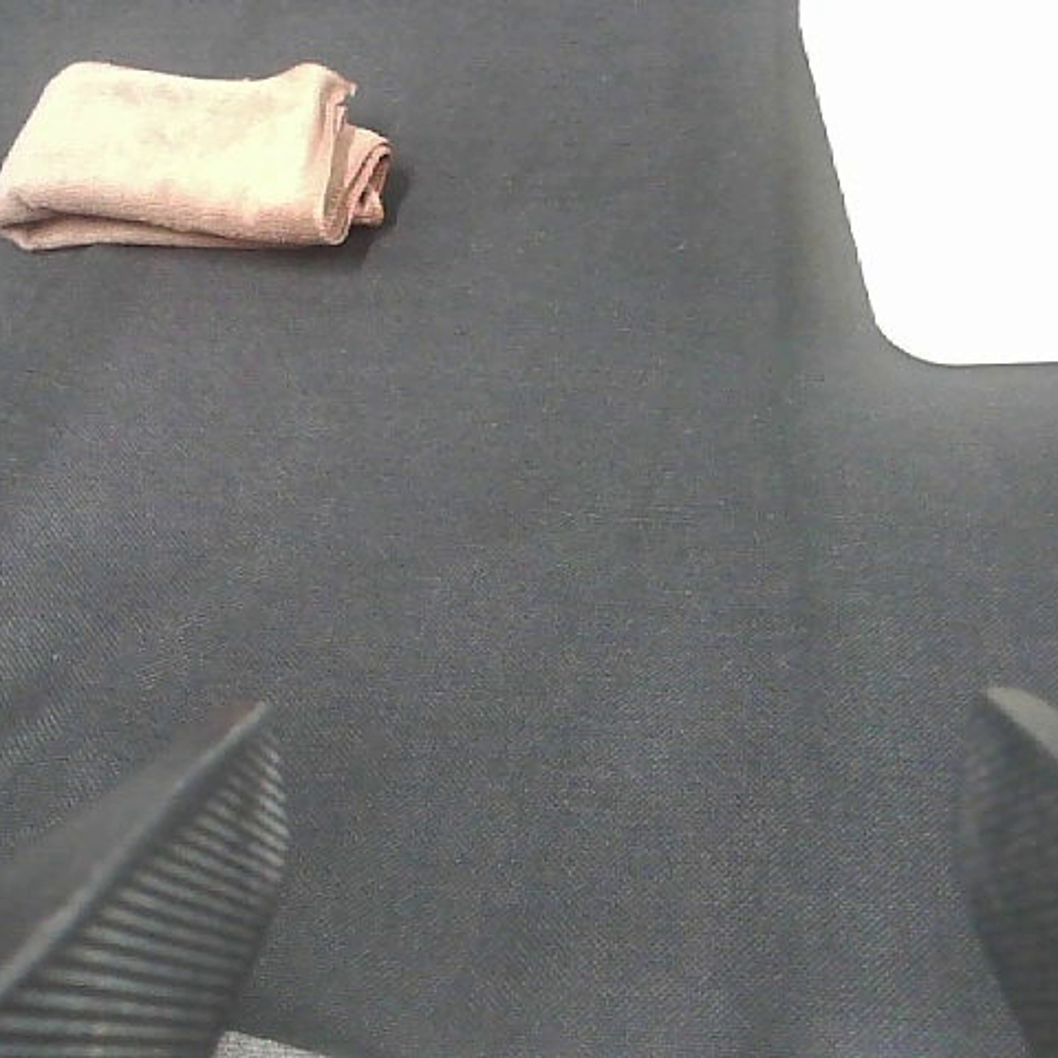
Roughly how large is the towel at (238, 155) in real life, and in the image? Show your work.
Physical size ~ 17.2 cm
Opposite edges: (7, 155), (389, 155)
Size in pixels = 389 - 7 = 382 px
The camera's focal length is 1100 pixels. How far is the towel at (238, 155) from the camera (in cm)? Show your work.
Distance = focal length * physical size / size in pixels = 1100 * 17.2 / 382 = 49.5 cm
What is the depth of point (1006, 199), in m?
0.510
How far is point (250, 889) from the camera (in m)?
0.108
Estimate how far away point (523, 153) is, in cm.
55.5
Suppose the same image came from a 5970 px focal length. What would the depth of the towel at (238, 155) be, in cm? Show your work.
Distance = focal length * physical size / size in pixels = 5970 * 17.2 / 382 = 268.8 cm
